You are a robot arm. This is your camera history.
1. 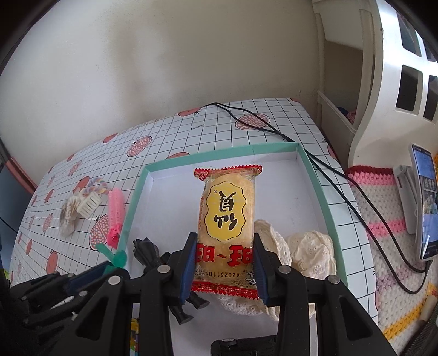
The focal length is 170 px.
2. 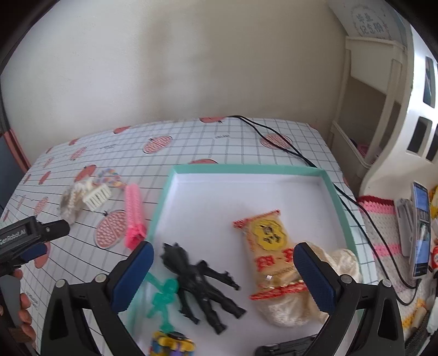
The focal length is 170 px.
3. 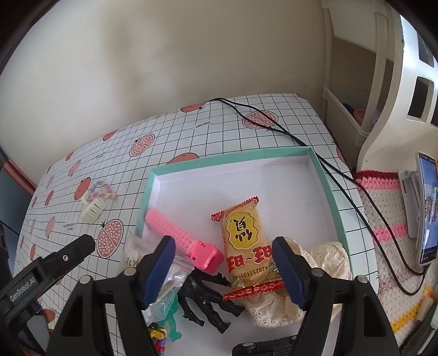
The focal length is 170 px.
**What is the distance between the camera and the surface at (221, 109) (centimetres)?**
34.4 centimeters.

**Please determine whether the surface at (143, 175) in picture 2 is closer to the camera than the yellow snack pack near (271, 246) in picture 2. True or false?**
False.

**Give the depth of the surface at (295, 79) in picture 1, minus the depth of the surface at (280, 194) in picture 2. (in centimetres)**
12.0 centimeters.

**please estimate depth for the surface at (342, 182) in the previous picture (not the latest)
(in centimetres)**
24.3 centimeters.

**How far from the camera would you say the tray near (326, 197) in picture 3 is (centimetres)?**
16.9 centimeters.

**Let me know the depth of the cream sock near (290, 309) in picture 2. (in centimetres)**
11.2 centimeters.

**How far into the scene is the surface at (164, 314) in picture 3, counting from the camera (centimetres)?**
11.5 centimeters.

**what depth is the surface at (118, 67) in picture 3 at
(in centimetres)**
30.8 centimeters.

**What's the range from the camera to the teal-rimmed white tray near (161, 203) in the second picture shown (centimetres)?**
20.3 centimeters.

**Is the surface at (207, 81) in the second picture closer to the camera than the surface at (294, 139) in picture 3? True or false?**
False.

